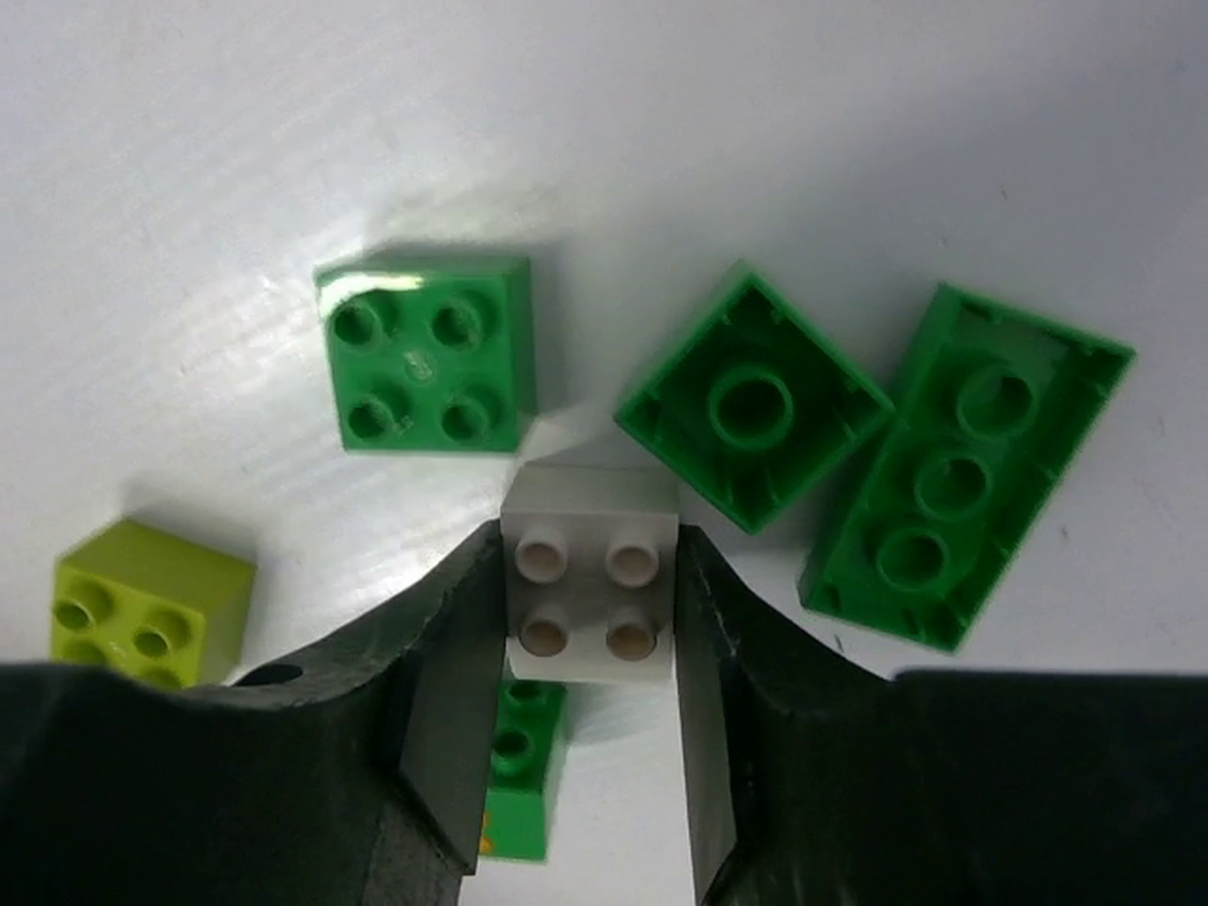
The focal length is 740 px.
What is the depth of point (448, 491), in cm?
15.3
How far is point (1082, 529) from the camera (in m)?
0.14
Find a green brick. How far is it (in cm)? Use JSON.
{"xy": [1001, 391], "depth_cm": 12.7}
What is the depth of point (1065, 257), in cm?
12.6
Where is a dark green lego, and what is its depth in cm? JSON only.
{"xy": [429, 335], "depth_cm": 11.8}
